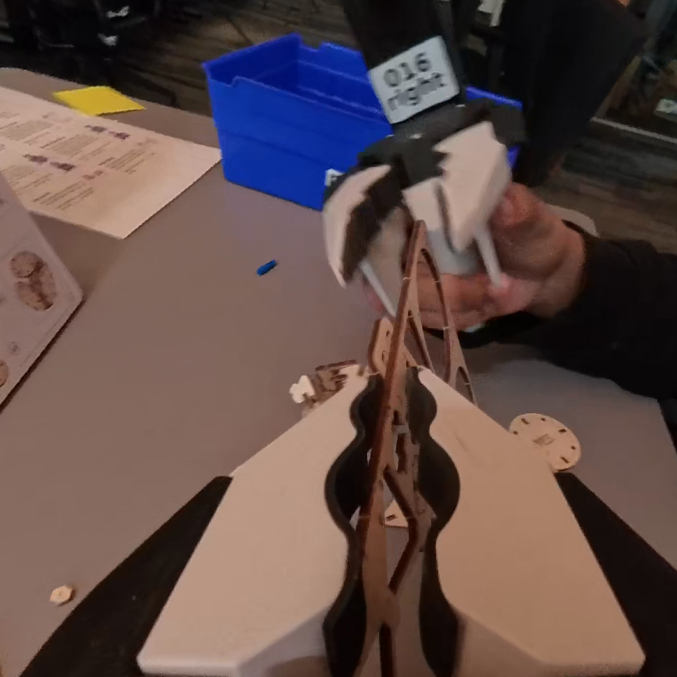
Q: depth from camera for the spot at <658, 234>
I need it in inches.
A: About 103.6 in from the camera.
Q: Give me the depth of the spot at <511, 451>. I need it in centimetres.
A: 9.6 cm, roughly.
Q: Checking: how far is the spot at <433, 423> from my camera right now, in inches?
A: It's roughly 4.2 in from the lens.
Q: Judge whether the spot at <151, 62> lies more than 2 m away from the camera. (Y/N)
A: Y.
